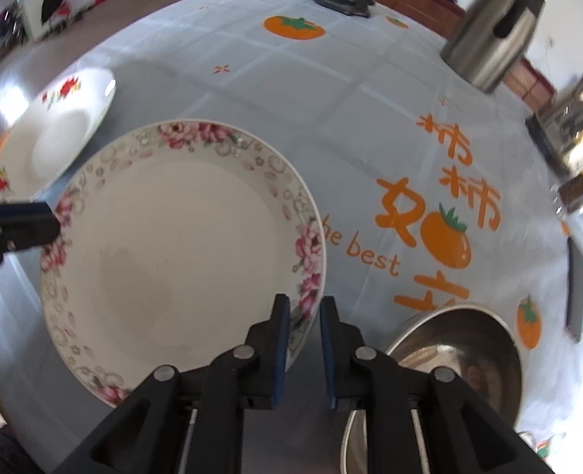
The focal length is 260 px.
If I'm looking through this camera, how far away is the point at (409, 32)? 35.5 centimetres
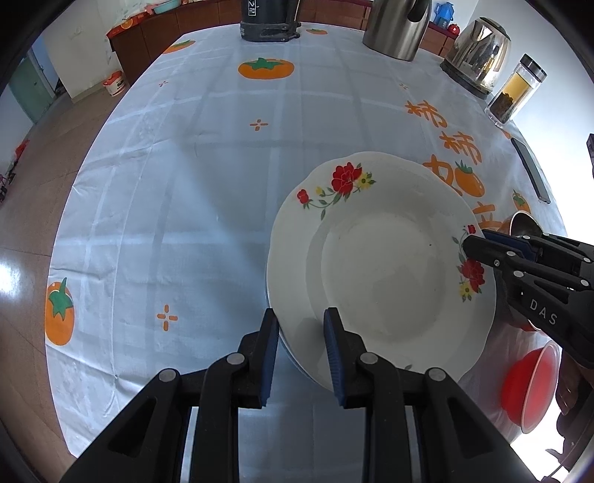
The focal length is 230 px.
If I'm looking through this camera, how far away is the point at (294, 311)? 12.1 centimetres
